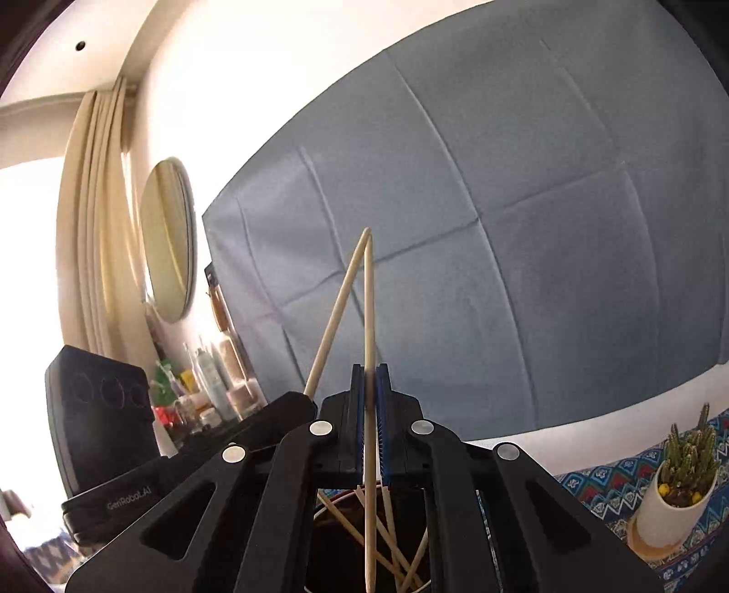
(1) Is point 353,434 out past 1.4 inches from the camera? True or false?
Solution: True
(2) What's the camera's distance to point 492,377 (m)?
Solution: I'd say 0.337 metres.
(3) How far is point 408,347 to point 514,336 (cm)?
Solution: My estimate is 14.9 centimetres.
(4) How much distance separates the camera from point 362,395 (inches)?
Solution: Close to 3.9 inches.
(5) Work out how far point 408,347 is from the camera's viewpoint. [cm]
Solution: Looks like 39.2 centimetres.
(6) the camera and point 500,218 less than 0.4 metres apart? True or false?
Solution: True
